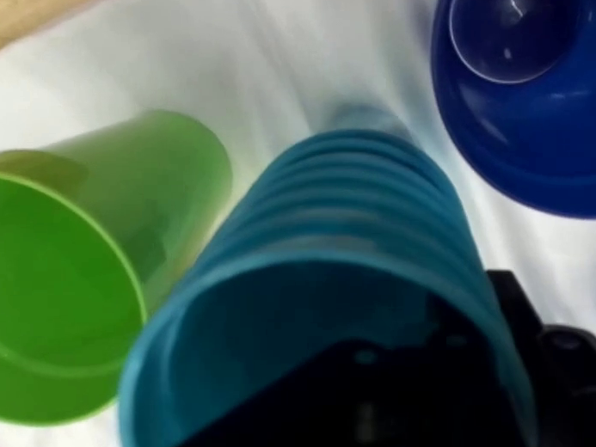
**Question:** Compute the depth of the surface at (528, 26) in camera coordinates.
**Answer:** 282 mm.

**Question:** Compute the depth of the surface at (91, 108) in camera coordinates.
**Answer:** 333 mm.

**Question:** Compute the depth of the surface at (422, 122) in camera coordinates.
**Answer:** 310 mm.

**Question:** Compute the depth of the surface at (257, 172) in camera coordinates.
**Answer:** 335 mm.

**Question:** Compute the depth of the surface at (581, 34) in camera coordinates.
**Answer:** 274 mm.

